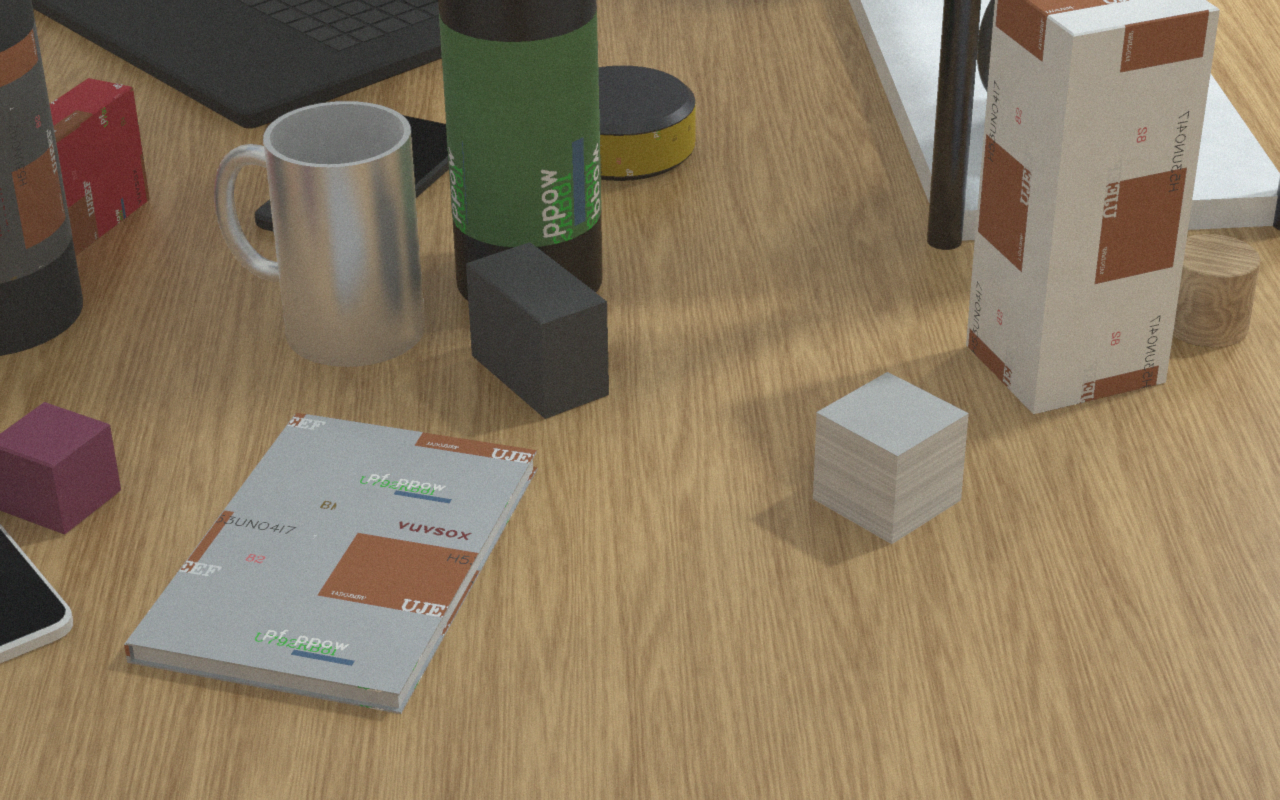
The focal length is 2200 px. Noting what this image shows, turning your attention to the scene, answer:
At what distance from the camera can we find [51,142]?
1.067m

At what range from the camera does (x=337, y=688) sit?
86.8 cm

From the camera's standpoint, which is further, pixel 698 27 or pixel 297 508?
pixel 698 27

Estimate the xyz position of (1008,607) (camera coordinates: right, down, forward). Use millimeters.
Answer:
(153, 86, 914)

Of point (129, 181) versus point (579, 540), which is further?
point (129, 181)

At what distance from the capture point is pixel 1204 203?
117.3 cm

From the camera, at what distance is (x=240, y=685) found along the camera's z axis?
0.878 m

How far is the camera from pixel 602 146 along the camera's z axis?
121.9 cm

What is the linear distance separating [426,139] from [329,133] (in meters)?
0.187

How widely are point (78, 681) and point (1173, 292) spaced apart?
0.521 metres

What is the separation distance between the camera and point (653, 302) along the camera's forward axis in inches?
44.21

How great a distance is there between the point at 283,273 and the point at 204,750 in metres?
0.293

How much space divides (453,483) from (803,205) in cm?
32.4

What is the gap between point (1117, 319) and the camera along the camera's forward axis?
3.351 ft

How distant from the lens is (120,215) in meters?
1.197

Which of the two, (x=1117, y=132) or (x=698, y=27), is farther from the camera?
(x=698, y=27)

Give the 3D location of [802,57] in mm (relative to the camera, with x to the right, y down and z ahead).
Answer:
(101, -213, 1368)
